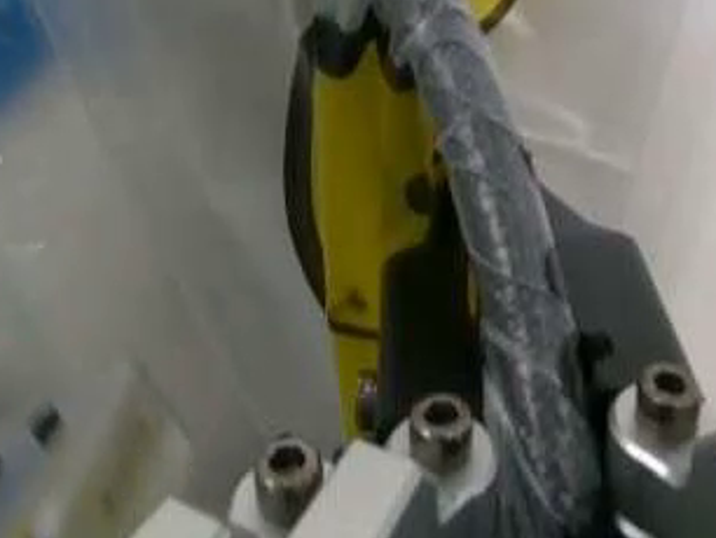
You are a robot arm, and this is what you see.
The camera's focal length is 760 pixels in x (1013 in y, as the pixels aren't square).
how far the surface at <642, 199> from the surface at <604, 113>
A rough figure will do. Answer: Just about 0.04m.
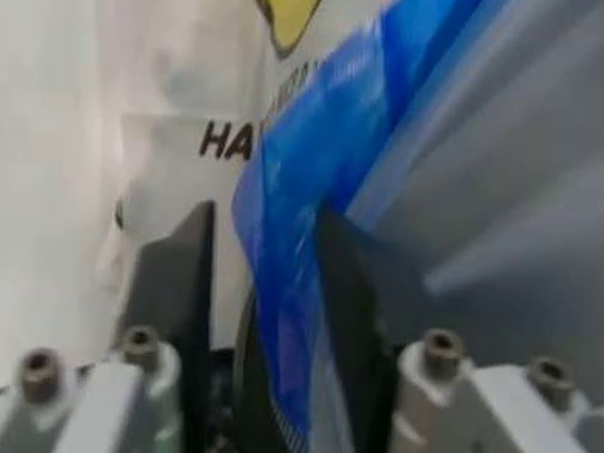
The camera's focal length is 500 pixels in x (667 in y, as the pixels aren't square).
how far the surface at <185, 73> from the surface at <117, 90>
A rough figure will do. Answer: Just about 0.05m.
